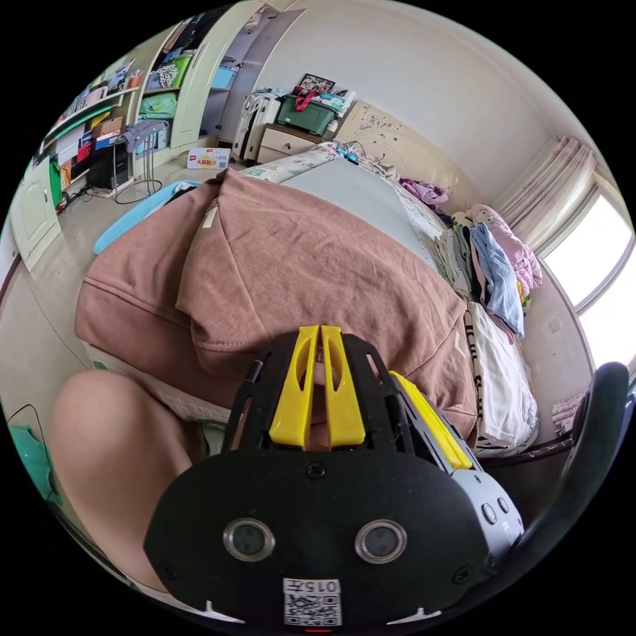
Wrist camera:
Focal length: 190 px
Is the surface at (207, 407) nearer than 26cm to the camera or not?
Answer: Yes
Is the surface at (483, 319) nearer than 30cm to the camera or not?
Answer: No
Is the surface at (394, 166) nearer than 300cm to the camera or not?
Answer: Yes
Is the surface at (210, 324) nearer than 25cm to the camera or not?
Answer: Yes
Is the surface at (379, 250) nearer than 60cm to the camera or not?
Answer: Yes
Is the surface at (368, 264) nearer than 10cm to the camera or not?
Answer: No
